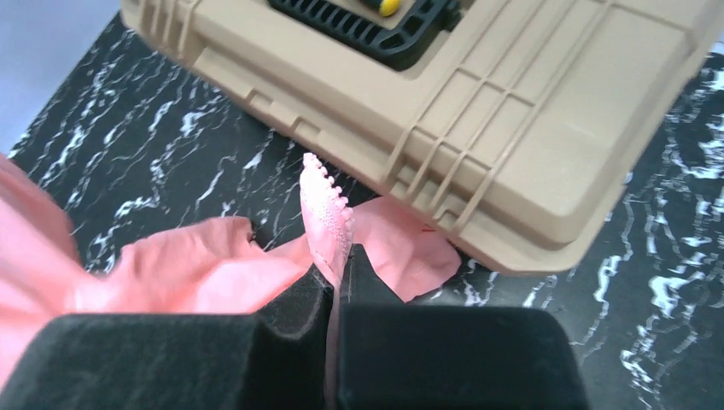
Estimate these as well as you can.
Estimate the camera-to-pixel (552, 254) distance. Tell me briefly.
The camera is 215 mm from pixel (552, 254).
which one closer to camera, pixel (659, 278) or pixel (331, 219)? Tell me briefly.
It's pixel (331, 219).
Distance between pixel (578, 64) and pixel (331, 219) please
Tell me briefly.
They're about 193 mm apart.
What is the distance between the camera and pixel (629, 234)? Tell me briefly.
Looks like 384 mm.
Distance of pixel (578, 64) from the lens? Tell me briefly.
Approximately 217 mm.
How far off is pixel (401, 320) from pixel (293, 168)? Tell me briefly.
About 453 mm.
